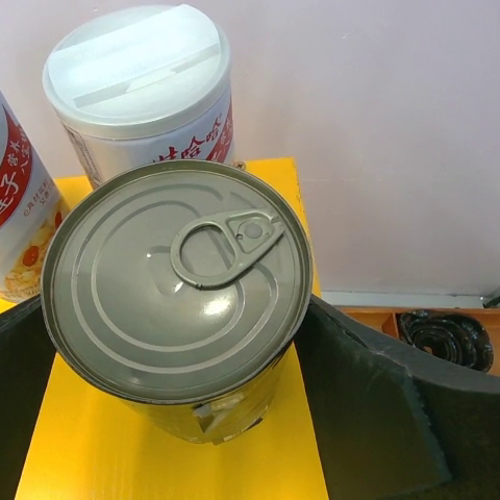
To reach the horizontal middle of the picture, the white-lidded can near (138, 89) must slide right.
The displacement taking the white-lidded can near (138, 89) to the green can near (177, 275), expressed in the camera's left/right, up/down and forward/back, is 1.4 cm to the right, 5.8 cm down and 2.0 cm back.
